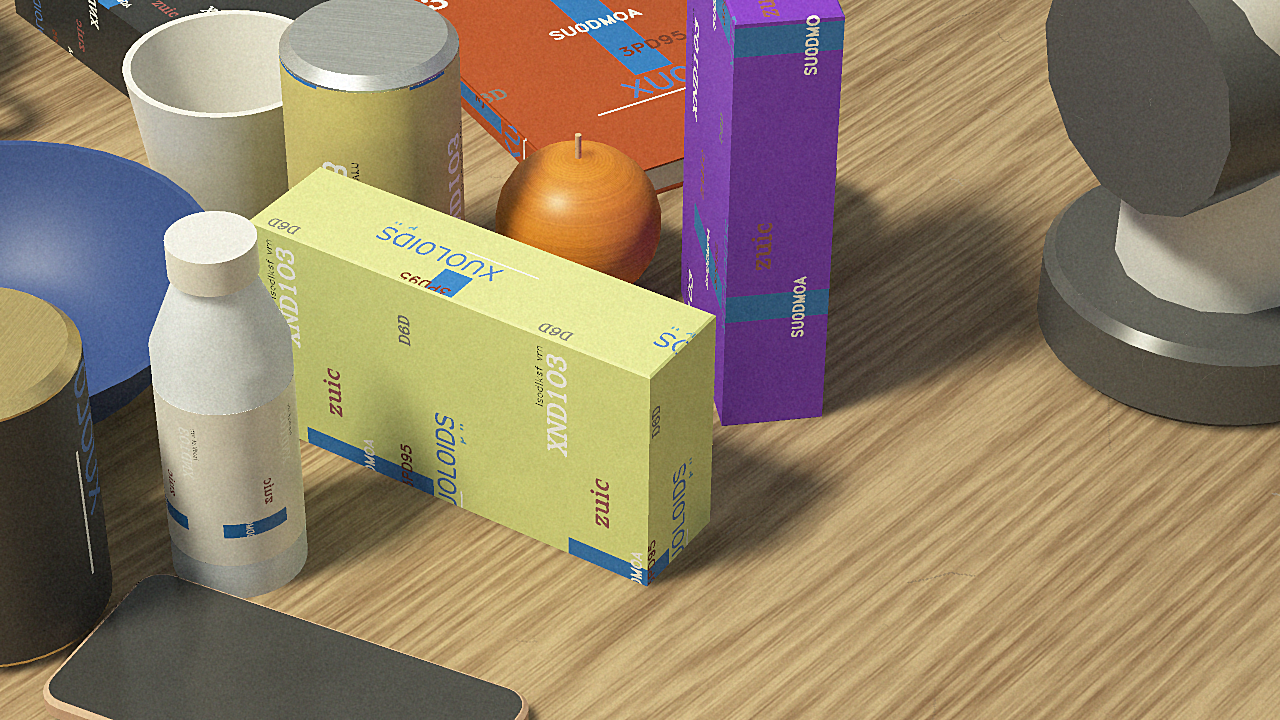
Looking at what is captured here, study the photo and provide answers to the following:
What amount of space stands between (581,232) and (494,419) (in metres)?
0.122

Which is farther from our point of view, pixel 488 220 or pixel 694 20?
pixel 488 220

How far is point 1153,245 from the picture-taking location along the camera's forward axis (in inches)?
43.56

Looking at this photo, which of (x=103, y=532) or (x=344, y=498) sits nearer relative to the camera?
(x=103, y=532)

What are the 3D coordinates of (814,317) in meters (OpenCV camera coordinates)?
(0.063, -0.015, 1.083)

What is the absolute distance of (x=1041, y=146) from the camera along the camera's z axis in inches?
49.65

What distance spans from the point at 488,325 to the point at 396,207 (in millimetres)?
73

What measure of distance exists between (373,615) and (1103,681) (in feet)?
0.814

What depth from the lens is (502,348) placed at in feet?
3.318

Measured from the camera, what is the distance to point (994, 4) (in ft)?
4.447

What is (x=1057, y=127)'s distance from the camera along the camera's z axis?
4.177 ft

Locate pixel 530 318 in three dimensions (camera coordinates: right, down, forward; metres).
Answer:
(-0.037, -0.014, 1.005)

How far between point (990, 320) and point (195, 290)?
0.344 meters

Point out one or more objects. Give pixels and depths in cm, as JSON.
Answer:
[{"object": "phone", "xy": [252, 667], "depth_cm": 98.9}, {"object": "box", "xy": [495, 373], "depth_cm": 102.0}]

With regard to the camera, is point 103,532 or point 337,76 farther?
point 337,76

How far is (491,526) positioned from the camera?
1060 mm

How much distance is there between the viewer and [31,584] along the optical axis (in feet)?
3.209

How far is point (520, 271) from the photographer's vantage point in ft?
3.367
